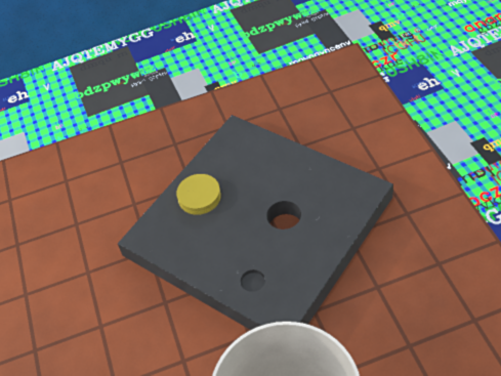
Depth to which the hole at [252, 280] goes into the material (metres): 0.004
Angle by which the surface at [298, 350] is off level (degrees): 88
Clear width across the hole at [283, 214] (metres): 0.026
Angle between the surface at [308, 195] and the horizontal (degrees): 0
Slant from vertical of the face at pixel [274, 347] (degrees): 1
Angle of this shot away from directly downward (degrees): 38
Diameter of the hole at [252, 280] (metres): 0.018
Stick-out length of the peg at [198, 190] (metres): 0.008
